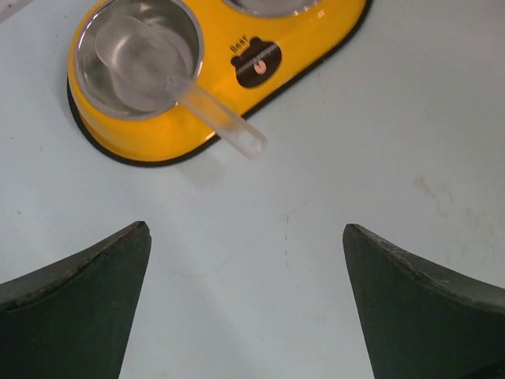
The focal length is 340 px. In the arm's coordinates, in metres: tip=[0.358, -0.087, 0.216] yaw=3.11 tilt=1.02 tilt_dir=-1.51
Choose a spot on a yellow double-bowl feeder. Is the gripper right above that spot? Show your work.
Yellow double-bowl feeder: at (249, 43)
Going straight down, the gripper lands at: (275, 233)
Gap right in the image ≈ -0.020 m
Gap up in the image ≈ 0.185 m
Image right, in the arm's axes = (cos(yaw), sin(yaw)) = (cos(3.11), sin(3.11)) = (-1.000, 0.032)
Image up, in the arm's axes = (-sin(yaw), cos(yaw)) = (-0.032, -1.000)
Move = gap right · image right + gap up · image up = -0.020 · (-1.000, 0.032) + 0.185 · (-0.032, -1.000) = (0.014, -0.186) m
Target = tip + move = (0.358, -0.087) + (0.014, -0.186) = (0.372, -0.273) m
Length of the move = √(0.014² + (-0.186)²) = 0.187 m
Lined up (within 0.02 m)? 0.187 ≥ 0.02, so no
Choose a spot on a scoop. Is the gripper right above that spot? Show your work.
Scoop: at (136, 51)
Going straight down, the gripper lands at: (275, 233)
Gap right in the image ≈ -0.146 m
Gap up in the image ≈ 0.195 m
Image right, in the arm's axes = (cos(yaw), sin(yaw)) = (cos(3.11), sin(3.11)) = (-1.000, 0.032)
Image up, in the arm's axes = (-sin(yaw), cos(yaw)) = (-0.032, -1.000)
Move = gap right · image right + gap up · image up = -0.146 · (-1.000, 0.032) + 0.195 · (-0.032, -1.000) = (0.140, -0.200) m
Target = tip + move = (0.358, -0.087) + (0.140, -0.200) = (0.498, -0.287) m
Length of the move = √(0.140² + (-0.200)²) = 0.244 m
Lined up (within 0.02 m)? 0.244 ≥ 0.02, so no
